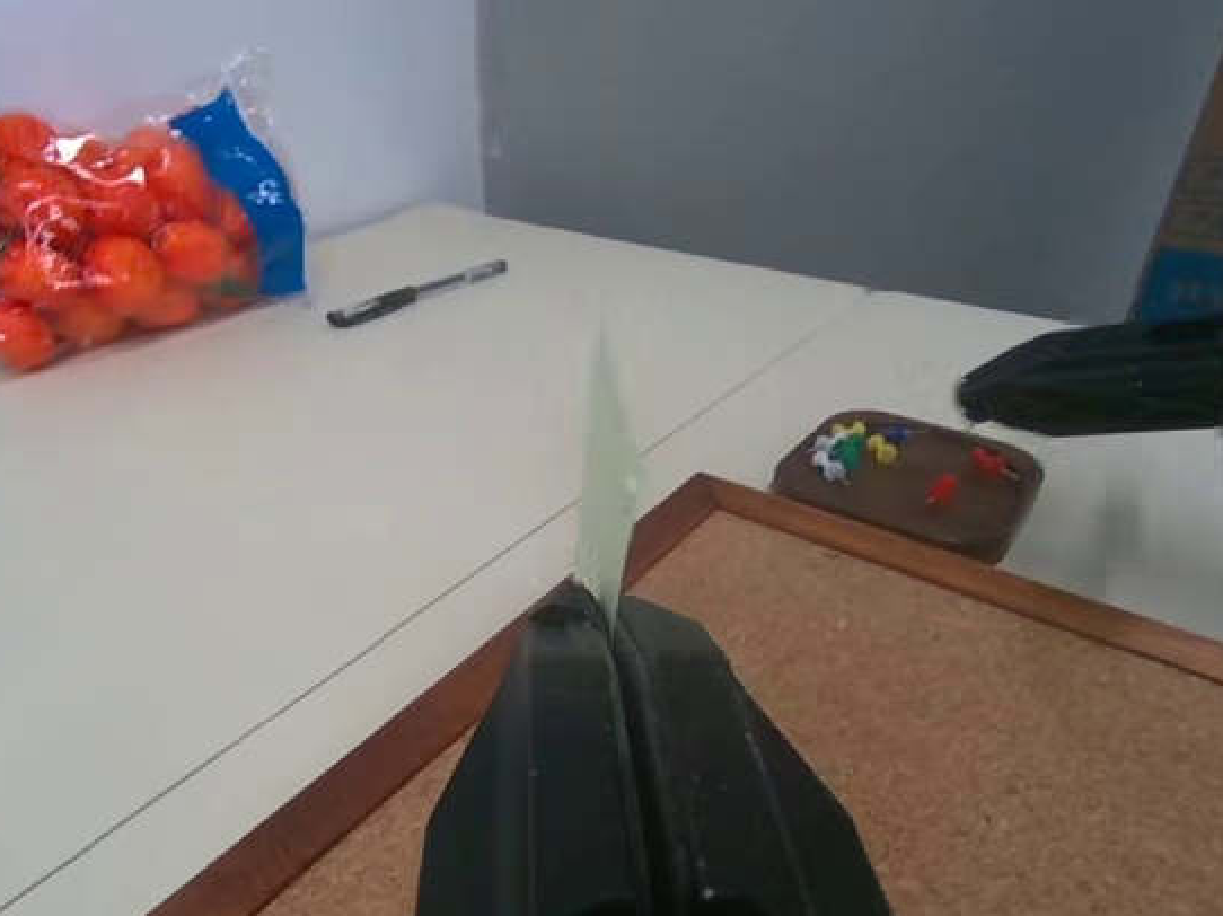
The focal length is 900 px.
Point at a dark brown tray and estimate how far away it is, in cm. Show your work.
Pixel: (885, 497)
Edges: (802, 440), (1025, 513)
Size in pixels = √((1025 − 802)² + (513 − 440)²) = 235 px
True size ≈ 8.6 cm
Distance from the camera = focal length × true size / size in pixels = 900 × 8.6 / 235 = 32.9 cm
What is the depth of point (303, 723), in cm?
25.4
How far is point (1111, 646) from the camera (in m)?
0.257
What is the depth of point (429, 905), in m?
0.062
